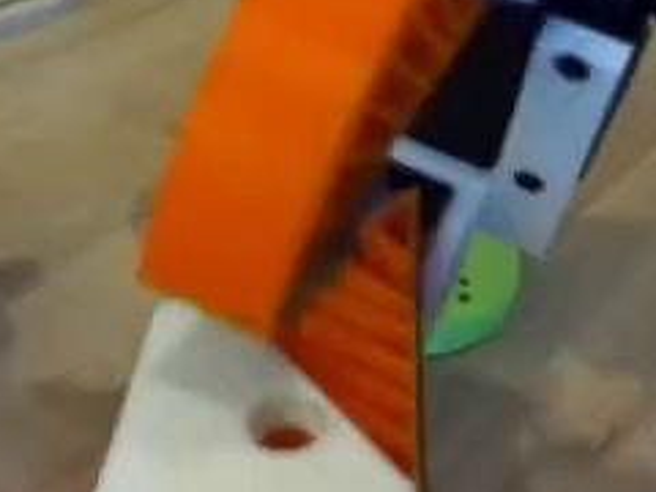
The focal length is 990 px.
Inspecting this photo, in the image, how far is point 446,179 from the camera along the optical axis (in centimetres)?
18.7

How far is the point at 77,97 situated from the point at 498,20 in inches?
14.45

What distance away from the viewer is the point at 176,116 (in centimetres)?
49.1

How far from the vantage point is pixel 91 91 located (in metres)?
0.503

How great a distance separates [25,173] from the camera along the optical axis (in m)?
0.452

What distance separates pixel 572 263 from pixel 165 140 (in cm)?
19.8

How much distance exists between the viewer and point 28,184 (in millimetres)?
445

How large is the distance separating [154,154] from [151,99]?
0.147 ft

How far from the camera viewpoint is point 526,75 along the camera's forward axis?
0.640 ft

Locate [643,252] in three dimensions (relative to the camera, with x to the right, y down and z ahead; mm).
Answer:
(140, 3, 431)

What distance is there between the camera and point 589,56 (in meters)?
0.185

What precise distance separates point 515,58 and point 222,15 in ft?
1.366

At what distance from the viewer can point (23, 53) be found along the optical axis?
0.525 m

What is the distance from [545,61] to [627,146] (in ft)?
1.054

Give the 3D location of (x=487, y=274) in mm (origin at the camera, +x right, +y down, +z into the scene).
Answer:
(63, 11, 389)

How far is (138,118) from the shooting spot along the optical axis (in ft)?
1.598

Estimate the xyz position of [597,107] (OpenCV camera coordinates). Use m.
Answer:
(0.054, -0.028, 0.196)

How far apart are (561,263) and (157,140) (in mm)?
196
